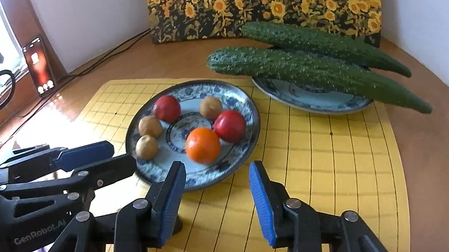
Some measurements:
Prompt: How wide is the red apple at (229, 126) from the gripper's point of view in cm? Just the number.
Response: 2.9

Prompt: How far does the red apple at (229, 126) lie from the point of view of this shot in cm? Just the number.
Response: 17.6

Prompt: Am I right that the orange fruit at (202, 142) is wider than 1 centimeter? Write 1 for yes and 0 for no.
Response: 1

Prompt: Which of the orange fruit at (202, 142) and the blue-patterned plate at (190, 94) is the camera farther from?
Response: blue-patterned plate

